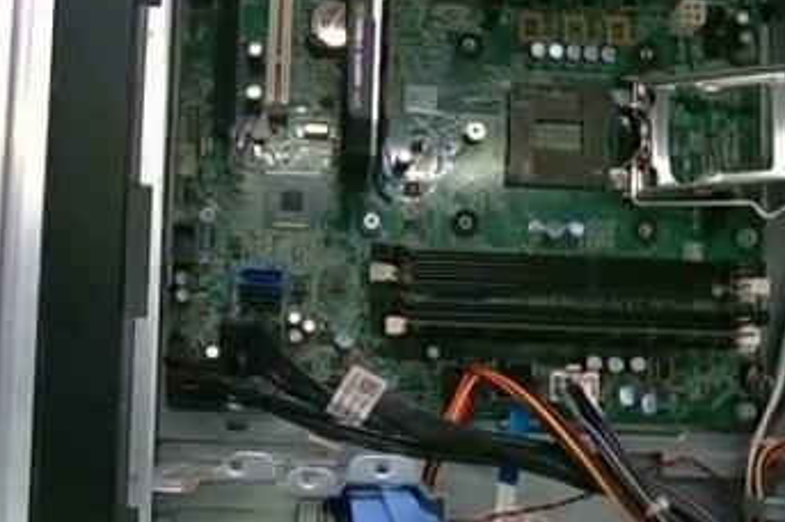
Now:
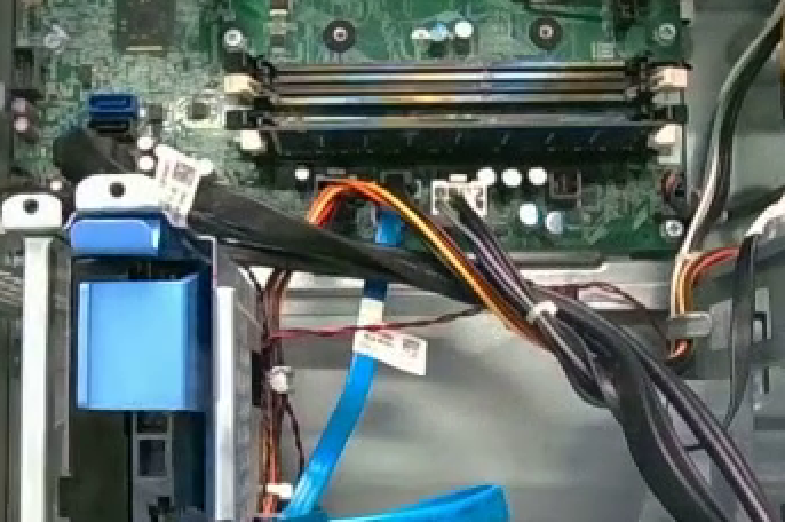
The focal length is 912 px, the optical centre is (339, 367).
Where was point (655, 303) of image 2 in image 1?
[727, 472]
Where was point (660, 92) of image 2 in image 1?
[745, 297]
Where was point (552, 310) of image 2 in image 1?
[666, 505]
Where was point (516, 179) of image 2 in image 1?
[619, 366]
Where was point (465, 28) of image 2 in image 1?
[578, 227]
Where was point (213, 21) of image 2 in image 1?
[353, 204]
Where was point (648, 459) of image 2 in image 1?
out of view
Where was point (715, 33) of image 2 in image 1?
out of view
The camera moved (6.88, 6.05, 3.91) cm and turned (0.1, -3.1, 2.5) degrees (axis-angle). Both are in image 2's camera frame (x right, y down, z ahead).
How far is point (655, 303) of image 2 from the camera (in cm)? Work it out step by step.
Same point in image 1: (727, 472)
Lens distortion: small
Corrected for the turn = (727, 472) rotated by (-0.1, 3.1, -2.5) degrees = (791, 458)
Parallax in y = 458 - 303 = 155 px
Pixels from centre = 458 - 367 = 91 px
Depth = (focal length × move down - pixels from centre × move ahead) / parallax = (912 × 6.05 - 91 × 3.91) / 155 = (5517.6 - 355.81) / 155 = 5161.79 / 155 = 33.3 cm
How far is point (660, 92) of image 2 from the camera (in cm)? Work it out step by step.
Same point in image 1: (745, 297)
Lens distortion: small
Corrected for the turn = (745, 297) rotated by (-0.1, 3.1, -2.5) degrees = (802, 278)
Parallax in y = 278 - 92 = 186 px
Pixels from centre = 278 - 367 = -89 px
Depth = (focal length × move down - pixels from centre × move ahead) / parallax = (912 × 6.05 - (-89) × 3.91) / 186 = (5517.6 - (-347.99)) / 186 = 5865.59 / 186 = 31.5 cm
